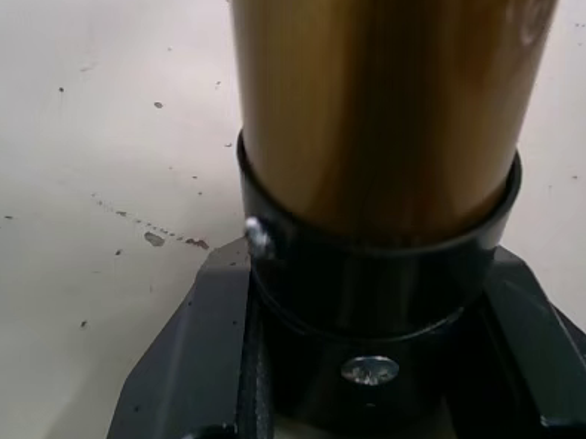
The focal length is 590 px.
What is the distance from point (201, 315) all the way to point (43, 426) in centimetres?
3.7

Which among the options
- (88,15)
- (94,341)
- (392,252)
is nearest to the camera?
(392,252)

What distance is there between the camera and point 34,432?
86 millimetres

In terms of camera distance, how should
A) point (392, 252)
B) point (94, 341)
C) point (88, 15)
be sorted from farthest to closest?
point (88, 15), point (94, 341), point (392, 252)

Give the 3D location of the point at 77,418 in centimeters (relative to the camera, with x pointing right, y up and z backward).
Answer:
(-3.2, -2.9, -8.7)

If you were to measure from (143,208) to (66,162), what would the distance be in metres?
0.021

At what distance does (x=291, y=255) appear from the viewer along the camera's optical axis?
6.3 centimetres

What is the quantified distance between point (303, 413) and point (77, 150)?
74mm

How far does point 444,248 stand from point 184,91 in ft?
0.298

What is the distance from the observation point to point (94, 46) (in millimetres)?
145

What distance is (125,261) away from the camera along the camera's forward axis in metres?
0.106

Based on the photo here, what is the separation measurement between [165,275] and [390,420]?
0.046 m

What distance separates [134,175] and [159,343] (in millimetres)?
60

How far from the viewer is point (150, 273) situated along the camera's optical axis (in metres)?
0.104

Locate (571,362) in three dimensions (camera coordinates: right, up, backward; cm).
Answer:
(3.0, -1.5, -6.4)

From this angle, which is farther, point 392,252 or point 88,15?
point 88,15

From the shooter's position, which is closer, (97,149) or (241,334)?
(241,334)

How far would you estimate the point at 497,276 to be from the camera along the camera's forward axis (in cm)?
7.6

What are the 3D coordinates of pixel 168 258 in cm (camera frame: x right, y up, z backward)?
(-2.2, -0.7, -10.6)

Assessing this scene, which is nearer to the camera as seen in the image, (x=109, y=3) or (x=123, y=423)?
(x=123, y=423)

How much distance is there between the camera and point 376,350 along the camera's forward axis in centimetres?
6.9

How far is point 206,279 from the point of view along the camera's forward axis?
7.6 centimetres

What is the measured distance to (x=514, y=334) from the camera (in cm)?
6.6
